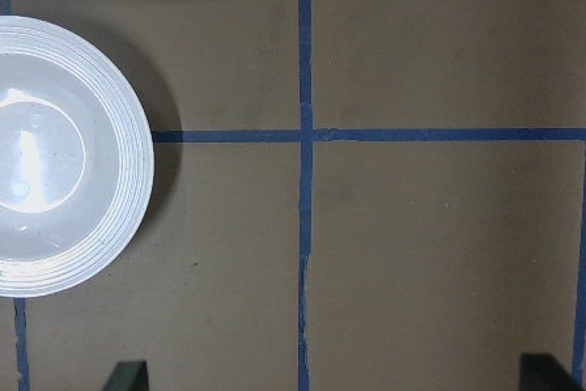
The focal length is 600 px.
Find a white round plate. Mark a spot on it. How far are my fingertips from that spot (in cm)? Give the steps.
Where the fingertips would meet: pixel (331, 375), depth: about 16.0 cm
White round plate: pixel (13, 157), depth: about 49.6 cm
Forward = object depth - fingertip depth = 49.6 - 16.0 = 33.6 cm
Right of the fingertips: about -23.8 cm
Down from the fingertips: about -5.2 cm
Distance = sqrt(forward^2 + right^2 + down^2) = sqrt(33.6^2 + (-23.8)^2 + (-5.2)^2) = 41.5 cm
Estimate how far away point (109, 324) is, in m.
0.518
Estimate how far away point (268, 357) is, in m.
0.522
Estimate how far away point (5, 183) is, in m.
0.498
